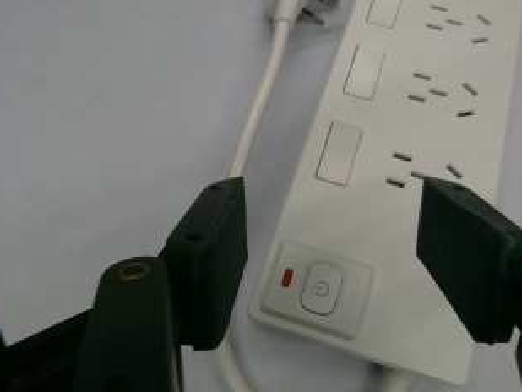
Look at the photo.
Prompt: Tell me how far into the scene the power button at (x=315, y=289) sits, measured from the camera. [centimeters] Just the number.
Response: 13.8

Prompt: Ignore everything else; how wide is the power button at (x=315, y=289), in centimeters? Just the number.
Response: 1.3

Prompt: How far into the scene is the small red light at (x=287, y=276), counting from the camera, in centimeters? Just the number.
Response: 14.0

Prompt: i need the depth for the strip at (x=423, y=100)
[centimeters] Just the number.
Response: 17.0

